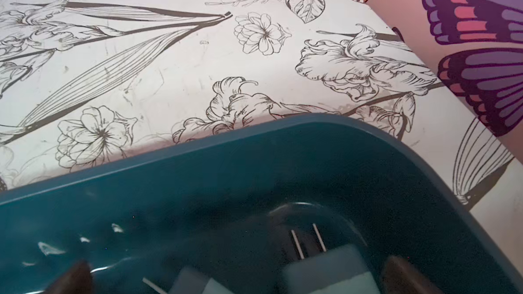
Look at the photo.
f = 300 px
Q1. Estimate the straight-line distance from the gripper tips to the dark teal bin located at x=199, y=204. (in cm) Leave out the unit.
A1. 7.0

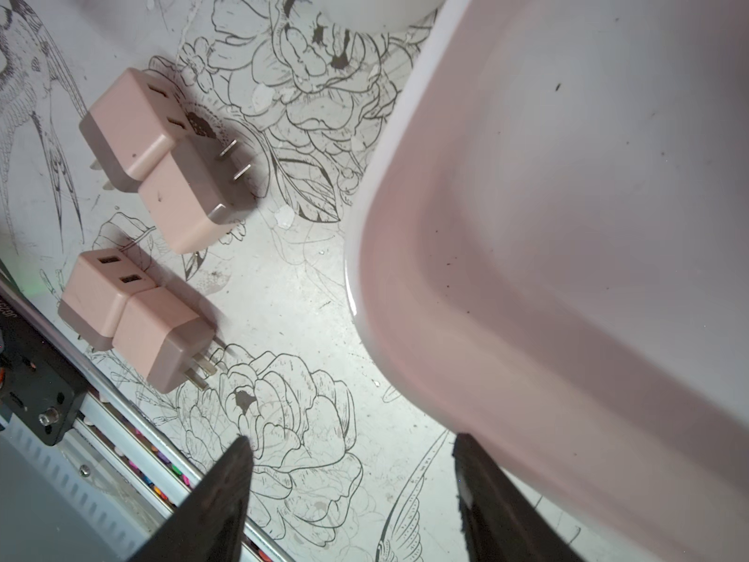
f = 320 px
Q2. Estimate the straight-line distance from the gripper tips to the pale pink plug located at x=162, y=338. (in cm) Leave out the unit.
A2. 13.6

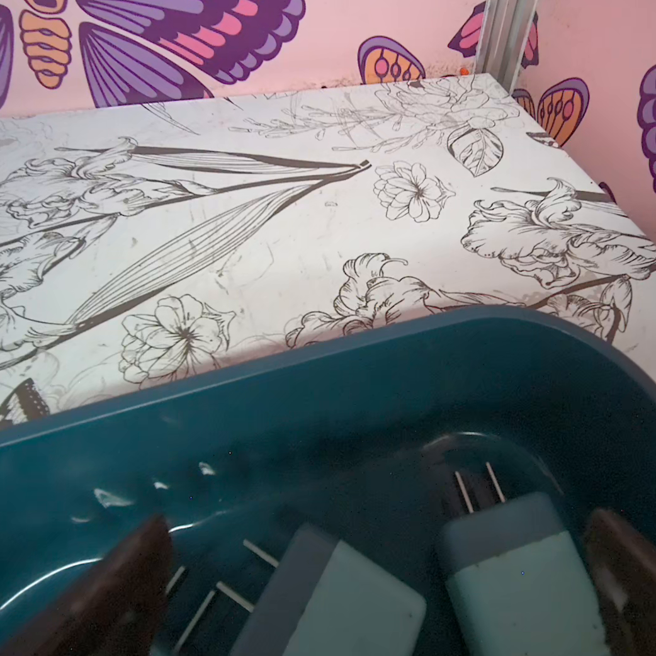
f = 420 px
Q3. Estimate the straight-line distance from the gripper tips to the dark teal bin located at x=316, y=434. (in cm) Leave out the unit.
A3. 7.0

